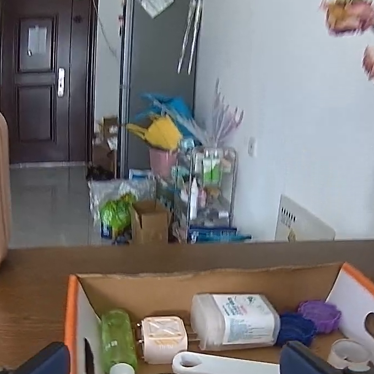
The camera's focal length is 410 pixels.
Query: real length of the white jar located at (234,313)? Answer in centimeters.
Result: around 9.2 centimetres
